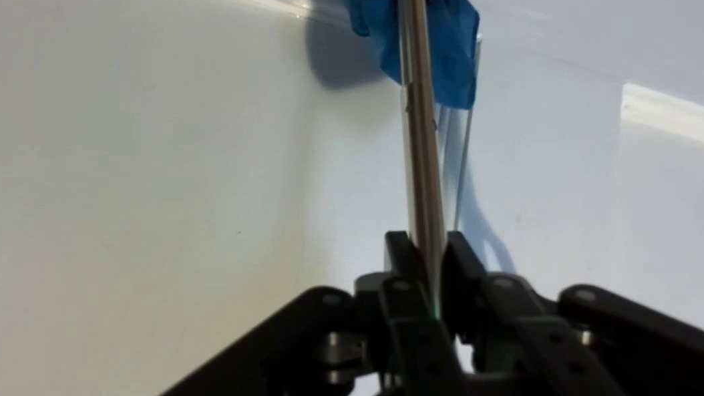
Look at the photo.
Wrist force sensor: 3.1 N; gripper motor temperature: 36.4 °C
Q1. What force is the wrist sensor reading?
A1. The wrist force sensor is reading 3.1 N.

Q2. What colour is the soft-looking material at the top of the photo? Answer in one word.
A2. Blue

Q3. depth from camera for point column 595, row 4
Give it in inches.
A3. approximately 12.3 inches

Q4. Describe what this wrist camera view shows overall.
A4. A dark gripper reaches in from the bottom of the view, with a long, shiny, metallic-looking piece running up from between its fingers. Some soft-looking material is at the top, and the background is a pale, smooth surface with shadows and bright reflections.

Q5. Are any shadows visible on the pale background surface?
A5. Yes, there are shadows on the pale surface.

